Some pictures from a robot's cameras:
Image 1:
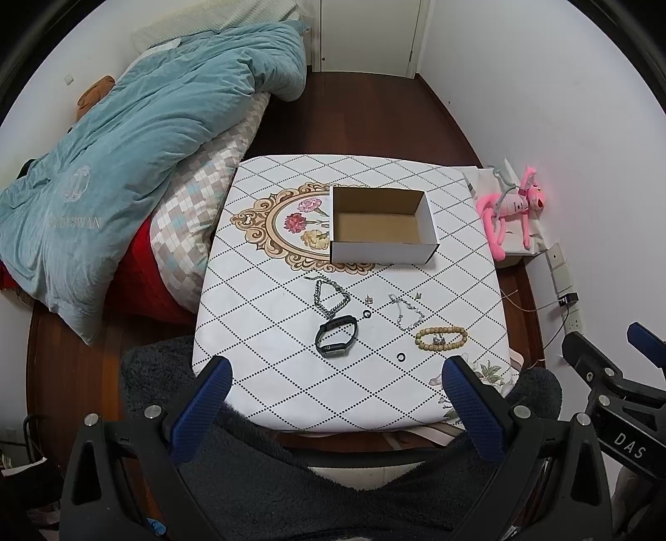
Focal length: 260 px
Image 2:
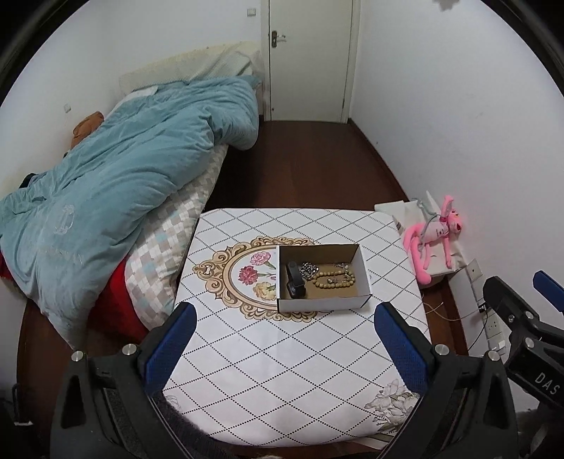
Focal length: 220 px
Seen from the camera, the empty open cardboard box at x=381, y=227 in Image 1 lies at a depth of 19.0 inches.
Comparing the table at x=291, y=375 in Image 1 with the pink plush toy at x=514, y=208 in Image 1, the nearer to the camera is the table.
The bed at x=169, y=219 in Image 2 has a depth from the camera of 21.6 inches.
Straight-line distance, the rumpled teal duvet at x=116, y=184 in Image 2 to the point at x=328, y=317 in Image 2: 23.3 inches.
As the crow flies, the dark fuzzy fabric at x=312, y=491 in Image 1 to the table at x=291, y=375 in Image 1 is 7.3 inches.
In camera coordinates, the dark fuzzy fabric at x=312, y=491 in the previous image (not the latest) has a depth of 10.1 inches.
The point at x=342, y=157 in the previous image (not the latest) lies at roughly 22.3 inches from the camera.
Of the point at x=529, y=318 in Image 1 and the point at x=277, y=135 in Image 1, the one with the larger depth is the point at x=277, y=135 in Image 1.
